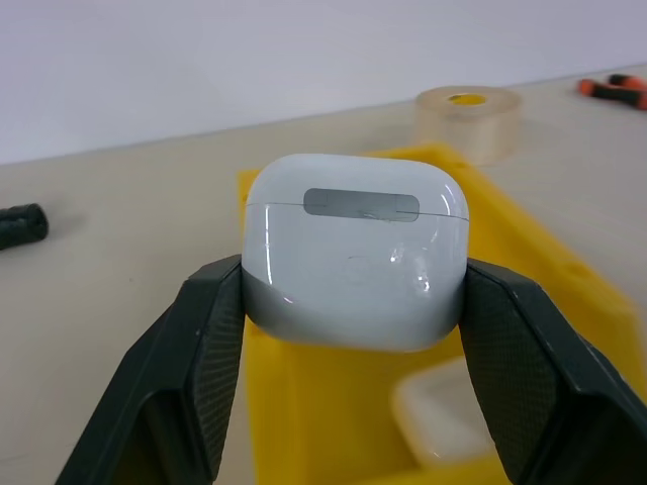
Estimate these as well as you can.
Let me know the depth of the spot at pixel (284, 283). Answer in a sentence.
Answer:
The spot at pixel (284, 283) lies at roughly 8.9 cm from the camera.
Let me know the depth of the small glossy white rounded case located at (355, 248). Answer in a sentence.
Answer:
The small glossy white rounded case located at (355, 248) lies at roughly 8.8 cm from the camera.
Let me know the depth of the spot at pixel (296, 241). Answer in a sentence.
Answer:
The spot at pixel (296, 241) lies at roughly 8.9 cm from the camera.
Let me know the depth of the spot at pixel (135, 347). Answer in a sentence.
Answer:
The spot at pixel (135, 347) lies at roughly 6.5 cm from the camera.
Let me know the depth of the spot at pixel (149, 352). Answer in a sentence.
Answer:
The spot at pixel (149, 352) lies at roughly 6.4 cm from the camera.
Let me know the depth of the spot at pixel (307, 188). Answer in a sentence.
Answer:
The spot at pixel (307, 188) lies at roughly 9.0 cm from the camera.
